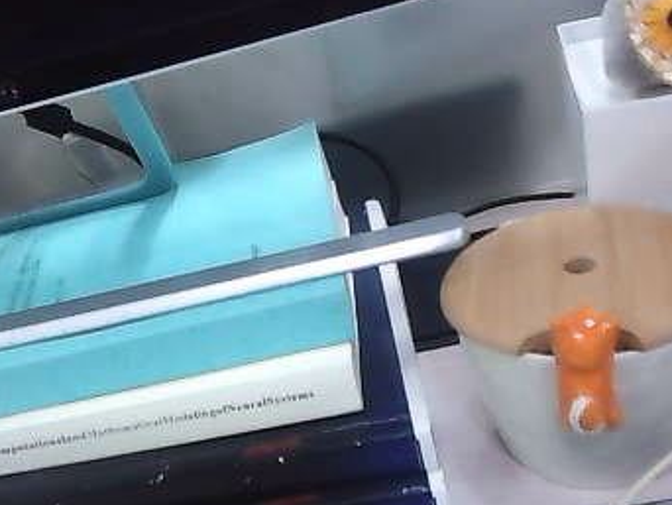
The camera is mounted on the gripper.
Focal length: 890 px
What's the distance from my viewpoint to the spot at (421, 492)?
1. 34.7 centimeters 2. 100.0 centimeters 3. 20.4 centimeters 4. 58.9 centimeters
1
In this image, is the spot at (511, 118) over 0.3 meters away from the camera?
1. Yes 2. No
1
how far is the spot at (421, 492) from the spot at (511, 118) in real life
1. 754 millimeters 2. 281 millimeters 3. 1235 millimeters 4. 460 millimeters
2
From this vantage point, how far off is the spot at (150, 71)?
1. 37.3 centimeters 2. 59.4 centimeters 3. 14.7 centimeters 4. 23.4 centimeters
1
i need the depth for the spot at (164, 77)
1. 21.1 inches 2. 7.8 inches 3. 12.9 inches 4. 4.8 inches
1
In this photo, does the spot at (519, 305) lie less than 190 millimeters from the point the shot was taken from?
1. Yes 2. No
2
